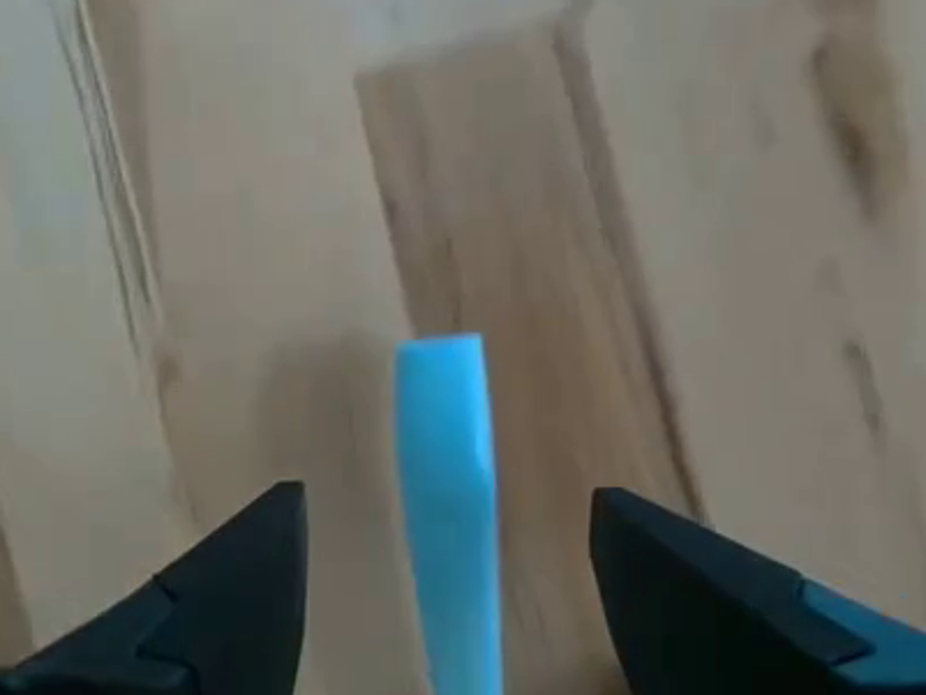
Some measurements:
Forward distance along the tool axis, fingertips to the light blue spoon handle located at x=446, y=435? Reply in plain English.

To be level with the light blue spoon handle located at x=446, y=435, the gripper must still advance 1.0cm.

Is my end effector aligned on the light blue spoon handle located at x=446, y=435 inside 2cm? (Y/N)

Y.

